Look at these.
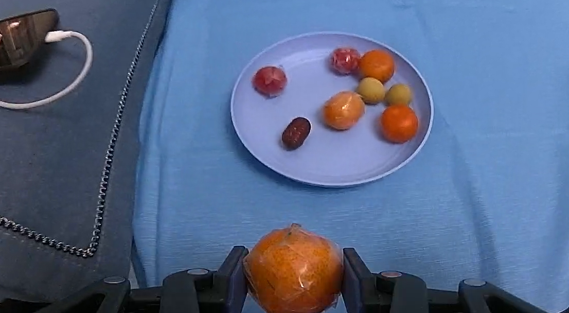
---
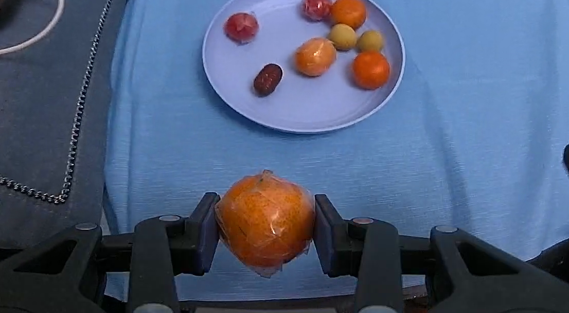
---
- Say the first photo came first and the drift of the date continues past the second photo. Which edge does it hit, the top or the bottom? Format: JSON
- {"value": "the top"}
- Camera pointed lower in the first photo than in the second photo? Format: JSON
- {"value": "no"}
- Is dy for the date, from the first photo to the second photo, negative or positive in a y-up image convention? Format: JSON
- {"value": "positive"}
